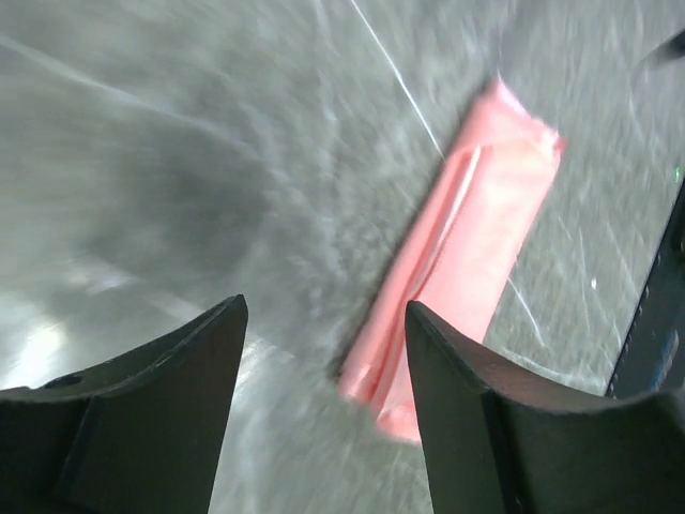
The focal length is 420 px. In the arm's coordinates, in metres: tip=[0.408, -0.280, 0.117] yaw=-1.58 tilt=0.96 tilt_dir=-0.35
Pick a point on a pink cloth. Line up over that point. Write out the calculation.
Pink cloth: at (455, 259)
Going straight down, the gripper lands at: (256, 290)
Error right in the image ≈ 0.129 m
Error up in the image ≈ 0.019 m
Image right, in the arm's axes = (cos(yaw), sin(yaw)) = (cos(-1.58), sin(-1.58)) = (-0.009, -1.000)
Image up, in the arm's axes = (-sin(yaw), cos(yaw)) = (1.000, -0.009)
Move = error right × image right + error up × image up = 0.129 × (-0.009, -1.000) + 0.019 × (1.000, -0.009) = (0.018, -0.129) m
New position = tip + move = (0.408, -0.280) + (0.018, -0.129) = (0.426, -0.409) m
Distance to move = √(0.018² + (-0.129)²) = 0.130 m
Lined up already (within 0.02 m)? 0.130 ≥ 0.02, so no
